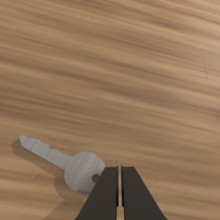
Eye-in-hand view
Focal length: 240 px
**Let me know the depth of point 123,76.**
Around 5.2 in.

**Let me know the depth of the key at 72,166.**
Around 4.3 in.

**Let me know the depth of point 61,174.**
Around 4.4 in.

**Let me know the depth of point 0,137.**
Around 4.4 in.

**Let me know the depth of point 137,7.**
Around 5.8 in.

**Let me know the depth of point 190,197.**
Around 4.7 in.

